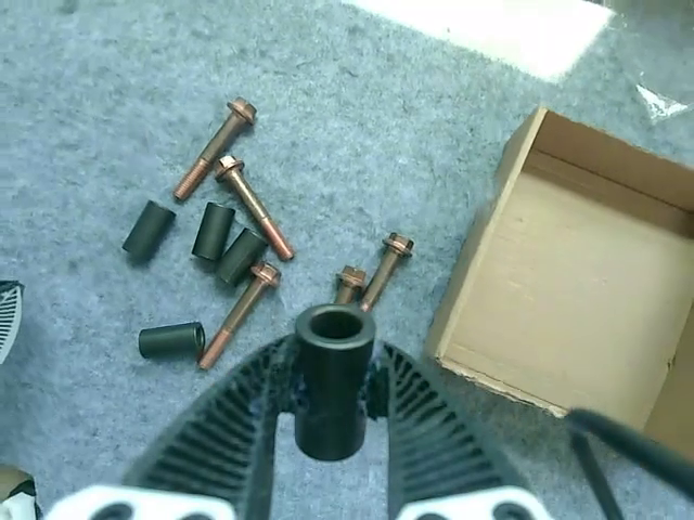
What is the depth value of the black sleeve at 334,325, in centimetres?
Roughly 12.3 centimetres from the viewpoint.

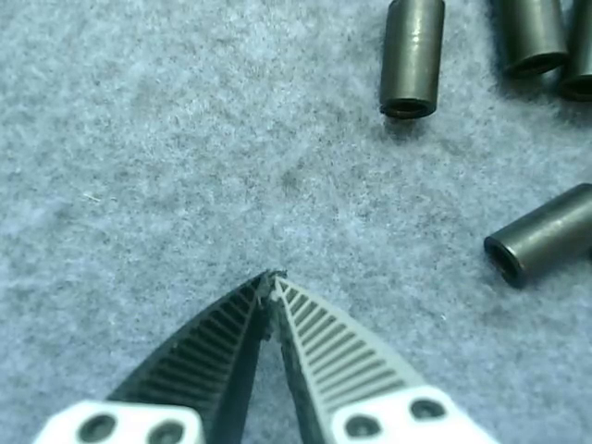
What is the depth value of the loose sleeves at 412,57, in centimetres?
Roughly 12.7 centimetres from the viewpoint.

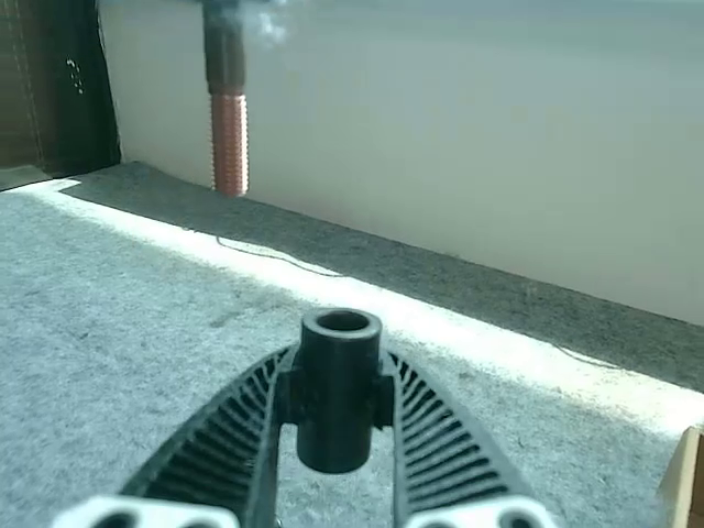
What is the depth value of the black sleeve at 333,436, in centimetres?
Roughly 11.5 centimetres from the viewpoint.

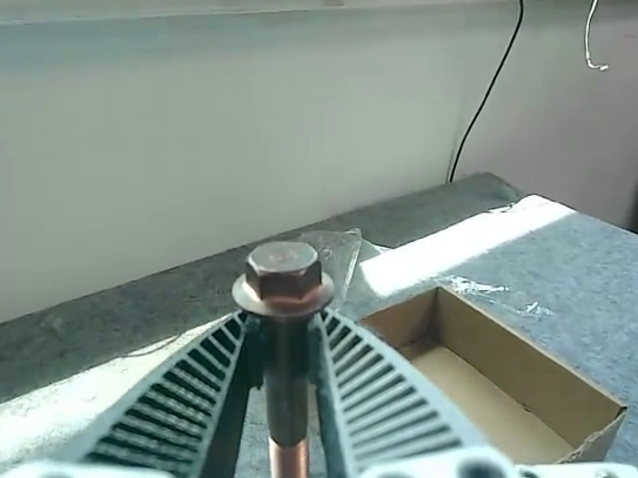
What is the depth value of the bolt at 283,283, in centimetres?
Roughly 10.6 centimetres from the viewpoint.

